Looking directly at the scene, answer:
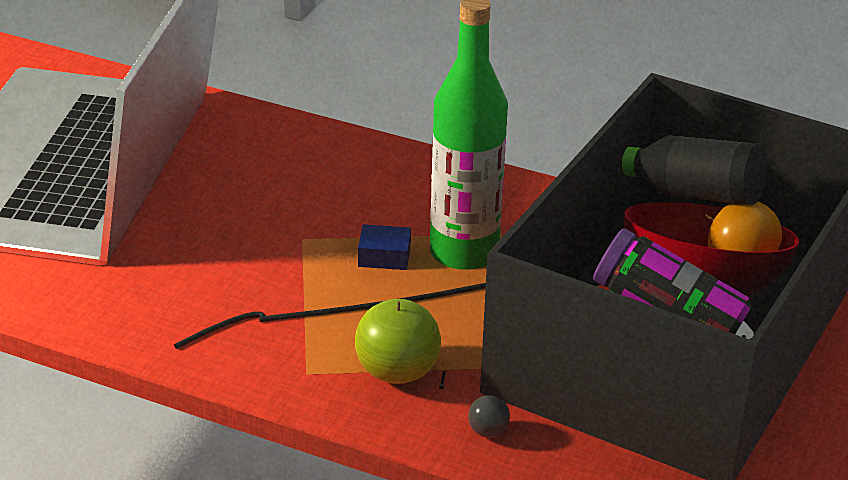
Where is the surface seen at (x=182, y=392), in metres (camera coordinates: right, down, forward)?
(-0.235, 0.148, 1.656)

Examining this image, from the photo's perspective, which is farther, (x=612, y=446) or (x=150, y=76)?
(x=150, y=76)

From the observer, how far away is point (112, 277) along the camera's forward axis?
1.798 metres

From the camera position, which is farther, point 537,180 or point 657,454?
point 537,180

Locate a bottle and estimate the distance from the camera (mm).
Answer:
[468, 149], 1731 mm

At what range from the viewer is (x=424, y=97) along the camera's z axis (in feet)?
11.275

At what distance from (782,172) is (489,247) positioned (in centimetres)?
32.1

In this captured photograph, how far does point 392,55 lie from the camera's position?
3.570 m

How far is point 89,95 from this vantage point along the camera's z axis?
2066mm

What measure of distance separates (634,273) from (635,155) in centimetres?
23.9

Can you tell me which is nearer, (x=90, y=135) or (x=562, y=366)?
(x=562, y=366)

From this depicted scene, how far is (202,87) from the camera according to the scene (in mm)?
2059

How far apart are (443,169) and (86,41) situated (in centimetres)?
200.2

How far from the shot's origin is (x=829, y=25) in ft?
12.189

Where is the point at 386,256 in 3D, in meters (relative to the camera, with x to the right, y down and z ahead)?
(-0.040, 0.018, 1.810)

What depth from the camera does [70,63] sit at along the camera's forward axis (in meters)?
2.152

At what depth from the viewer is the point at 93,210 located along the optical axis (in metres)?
1.873

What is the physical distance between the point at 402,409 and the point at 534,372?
13.4cm
